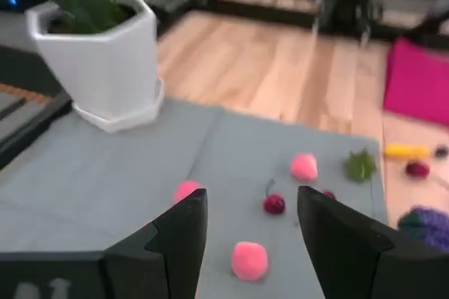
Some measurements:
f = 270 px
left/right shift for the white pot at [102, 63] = Left 5.8 inches
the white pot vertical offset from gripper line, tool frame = Up 1.8 inches
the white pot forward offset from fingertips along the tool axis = 8.3 inches
